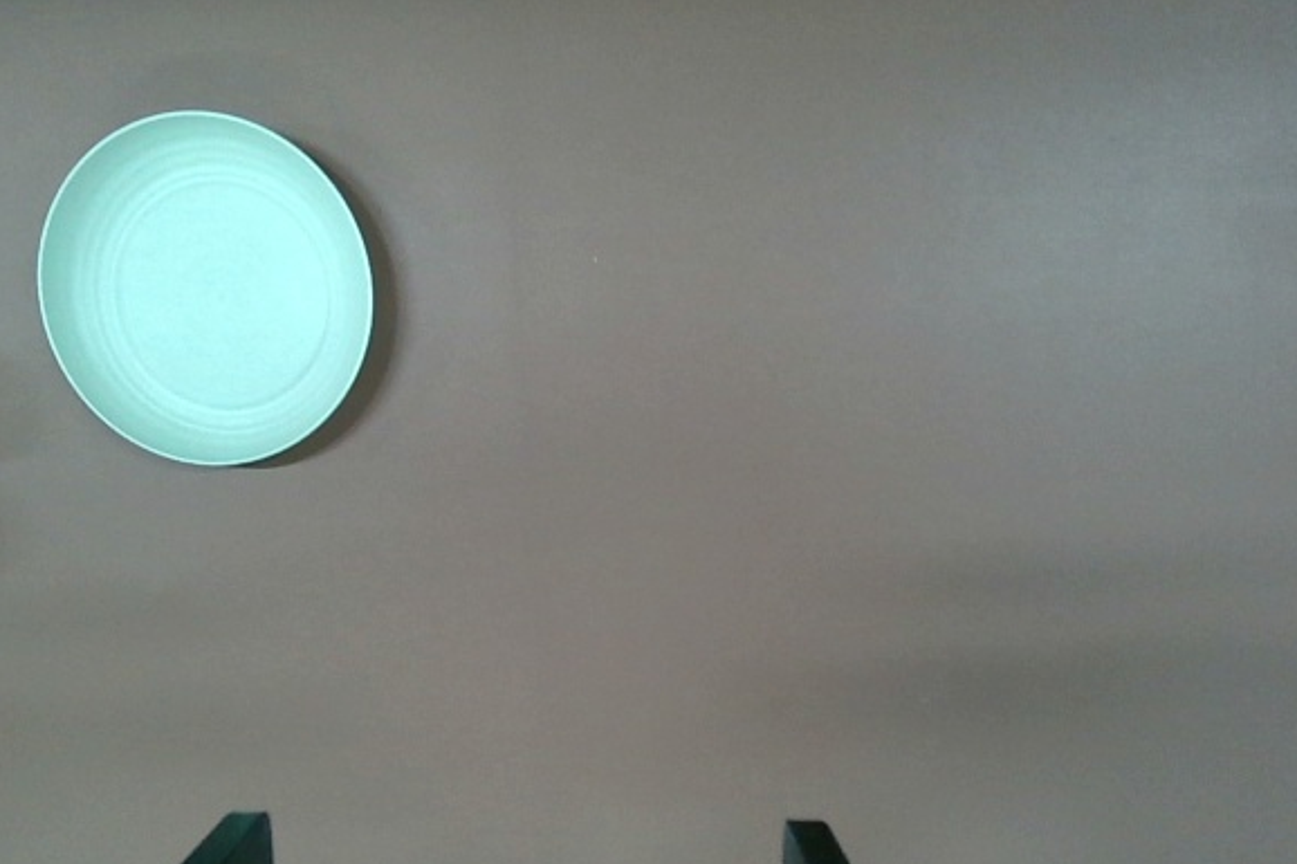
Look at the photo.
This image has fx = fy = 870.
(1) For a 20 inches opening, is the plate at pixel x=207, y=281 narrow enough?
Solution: yes
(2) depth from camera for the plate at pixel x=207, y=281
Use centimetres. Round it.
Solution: 59 centimetres
